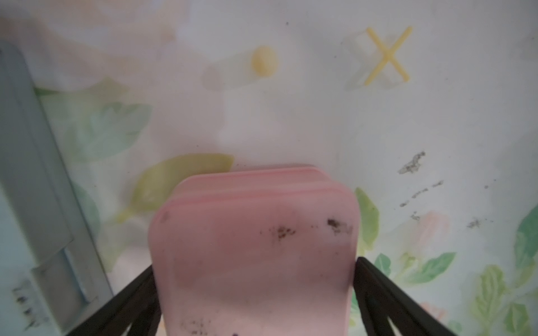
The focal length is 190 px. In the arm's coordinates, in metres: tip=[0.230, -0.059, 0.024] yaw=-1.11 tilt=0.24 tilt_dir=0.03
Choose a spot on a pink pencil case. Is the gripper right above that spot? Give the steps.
Pink pencil case: pixel (253, 236)
Spot straight below the gripper: (263, 269)
Gap right in the image ~ -0.005 m
Gap up in the image ~ 0.029 m
Image right, in the arm's axes = (cos(yaw), sin(yaw)) = (cos(-1.11), sin(-1.11)) = (0.445, -0.896)
Image up, in the arm's axes = (-sin(yaw), cos(yaw)) = (0.896, 0.445)
Move = gap right * image right + gap up * image up = -0.005 * (0.445, -0.896) + 0.029 * (0.896, 0.445) = (0.024, 0.017) m
New position = tip + move = (0.230, -0.059) + (0.024, 0.017) = (0.254, -0.042) m
Length of the move = sqrt(0.024**2 + 0.017**2) = 0.029 m
Lined up (within 0.02 m)? 0.029 >= 0.02, so no
